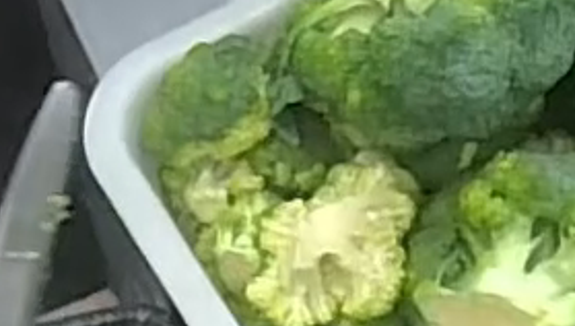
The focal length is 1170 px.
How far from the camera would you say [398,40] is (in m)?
0.368

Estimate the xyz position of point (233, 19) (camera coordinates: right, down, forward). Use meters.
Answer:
(-0.021, -0.057, 0.461)

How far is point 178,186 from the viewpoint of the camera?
46.2 cm

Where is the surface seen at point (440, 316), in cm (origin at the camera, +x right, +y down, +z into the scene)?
(5.1, 5.1, 38.9)

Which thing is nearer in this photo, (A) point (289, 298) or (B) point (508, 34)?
(B) point (508, 34)

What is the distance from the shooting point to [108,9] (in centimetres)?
64.5

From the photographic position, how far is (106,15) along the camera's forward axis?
643 mm

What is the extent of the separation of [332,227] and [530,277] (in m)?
0.068

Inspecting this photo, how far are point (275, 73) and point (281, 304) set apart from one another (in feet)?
0.280

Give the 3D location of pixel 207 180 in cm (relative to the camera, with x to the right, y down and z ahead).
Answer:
(-3.1, 0.7, 45.1)

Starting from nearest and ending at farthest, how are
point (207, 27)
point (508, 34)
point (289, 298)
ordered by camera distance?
point (508, 34), point (289, 298), point (207, 27)

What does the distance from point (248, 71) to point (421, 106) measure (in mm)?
78

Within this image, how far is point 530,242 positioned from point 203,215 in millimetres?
123

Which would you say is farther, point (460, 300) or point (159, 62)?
point (159, 62)

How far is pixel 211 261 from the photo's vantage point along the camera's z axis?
43.7 cm

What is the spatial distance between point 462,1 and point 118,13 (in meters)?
0.316

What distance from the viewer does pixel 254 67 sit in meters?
0.427

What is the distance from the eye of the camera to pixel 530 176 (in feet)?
1.257

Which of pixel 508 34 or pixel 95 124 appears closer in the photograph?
pixel 508 34

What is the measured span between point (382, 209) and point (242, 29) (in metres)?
0.095

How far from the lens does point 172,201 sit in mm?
462

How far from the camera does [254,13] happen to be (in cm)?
46.3

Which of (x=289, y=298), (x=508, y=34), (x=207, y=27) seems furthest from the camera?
(x=207, y=27)
